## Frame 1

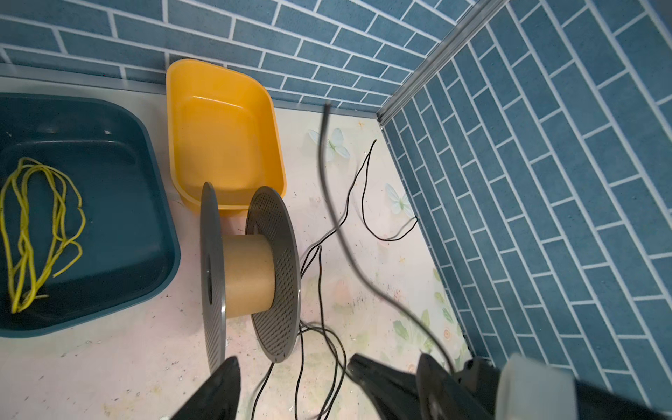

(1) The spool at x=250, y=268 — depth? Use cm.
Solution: 25.0
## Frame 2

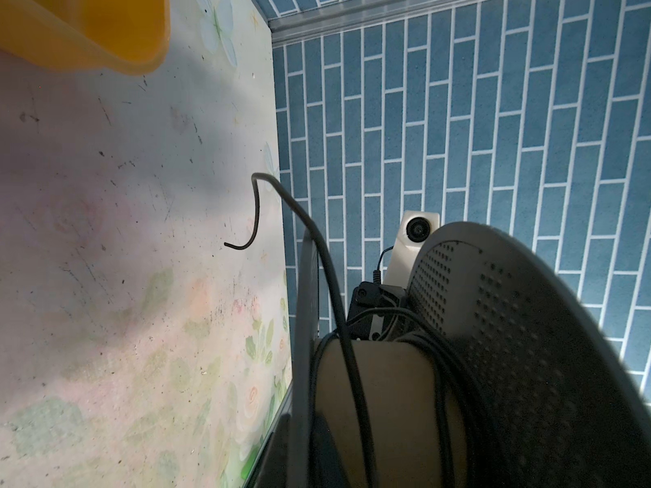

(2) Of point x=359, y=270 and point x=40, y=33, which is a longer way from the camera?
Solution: point x=359, y=270
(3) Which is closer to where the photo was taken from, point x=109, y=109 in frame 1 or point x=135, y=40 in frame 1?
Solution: point x=109, y=109 in frame 1
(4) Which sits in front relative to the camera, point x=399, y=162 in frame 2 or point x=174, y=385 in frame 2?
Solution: point x=174, y=385 in frame 2
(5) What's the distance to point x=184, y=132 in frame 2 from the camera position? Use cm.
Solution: 28.9
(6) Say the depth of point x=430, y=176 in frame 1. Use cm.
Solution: 68.4
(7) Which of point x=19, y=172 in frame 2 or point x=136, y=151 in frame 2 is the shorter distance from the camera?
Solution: point x=19, y=172 in frame 2
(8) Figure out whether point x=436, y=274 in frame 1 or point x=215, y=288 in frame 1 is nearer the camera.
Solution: point x=215, y=288 in frame 1
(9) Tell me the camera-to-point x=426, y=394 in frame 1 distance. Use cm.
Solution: 8.4
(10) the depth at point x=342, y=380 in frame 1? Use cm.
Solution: 41.2
